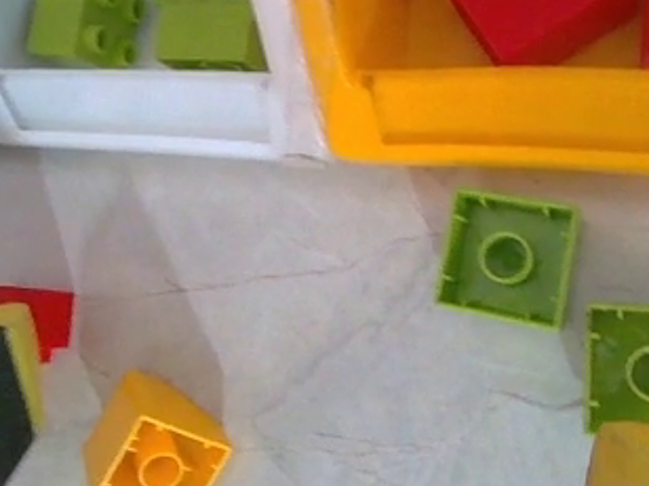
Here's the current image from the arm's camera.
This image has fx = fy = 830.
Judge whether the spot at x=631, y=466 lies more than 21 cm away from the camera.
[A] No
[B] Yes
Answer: A
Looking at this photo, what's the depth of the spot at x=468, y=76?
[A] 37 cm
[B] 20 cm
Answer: B
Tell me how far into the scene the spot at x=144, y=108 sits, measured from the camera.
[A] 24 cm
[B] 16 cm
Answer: A
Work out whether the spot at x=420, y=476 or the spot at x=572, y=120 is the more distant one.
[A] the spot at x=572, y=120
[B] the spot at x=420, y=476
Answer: B
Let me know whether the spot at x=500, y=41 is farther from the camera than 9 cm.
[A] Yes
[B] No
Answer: A
